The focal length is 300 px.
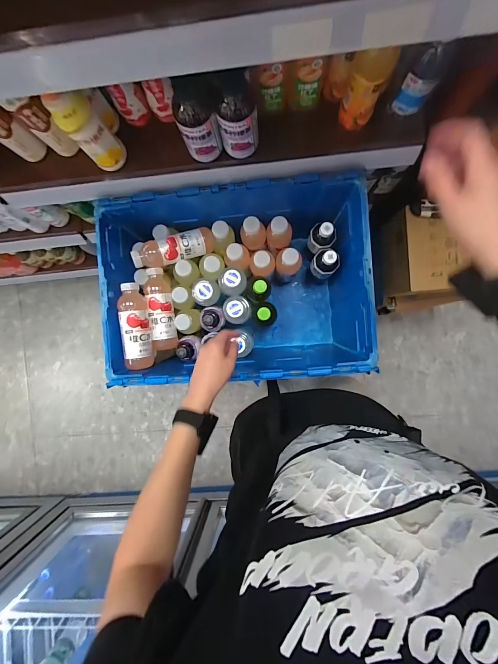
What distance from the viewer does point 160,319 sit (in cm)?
72.6

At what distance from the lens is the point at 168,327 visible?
2.414ft

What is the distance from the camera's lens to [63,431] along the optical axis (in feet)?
4.92

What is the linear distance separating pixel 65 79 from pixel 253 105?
0.78 meters

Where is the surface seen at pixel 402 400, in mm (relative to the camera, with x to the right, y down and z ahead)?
(680, 303, 1340)

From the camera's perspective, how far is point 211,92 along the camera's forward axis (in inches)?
18.82

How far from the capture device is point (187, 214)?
29.31 inches

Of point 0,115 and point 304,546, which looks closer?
point 304,546

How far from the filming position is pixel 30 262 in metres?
1.21

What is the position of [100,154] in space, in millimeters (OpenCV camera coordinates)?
(-281, -336, 574)

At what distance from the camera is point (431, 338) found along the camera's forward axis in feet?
4.24

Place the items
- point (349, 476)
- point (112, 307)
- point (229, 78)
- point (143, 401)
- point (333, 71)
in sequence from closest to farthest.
1. point (349, 476)
2. point (229, 78)
3. point (333, 71)
4. point (112, 307)
5. point (143, 401)

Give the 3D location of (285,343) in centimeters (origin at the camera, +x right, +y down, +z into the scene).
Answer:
(11.0, 3.5, 91.8)

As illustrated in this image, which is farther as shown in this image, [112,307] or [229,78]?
[112,307]

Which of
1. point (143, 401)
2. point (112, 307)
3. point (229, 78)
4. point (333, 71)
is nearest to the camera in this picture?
point (229, 78)

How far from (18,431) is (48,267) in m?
0.86

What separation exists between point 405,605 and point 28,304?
71.01 inches

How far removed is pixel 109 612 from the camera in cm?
30.0

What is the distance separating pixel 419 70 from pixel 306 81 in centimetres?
17.9

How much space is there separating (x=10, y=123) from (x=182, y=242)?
0.37m

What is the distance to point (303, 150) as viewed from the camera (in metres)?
0.69

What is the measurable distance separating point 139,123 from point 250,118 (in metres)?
0.25

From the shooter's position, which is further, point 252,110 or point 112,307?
point 112,307
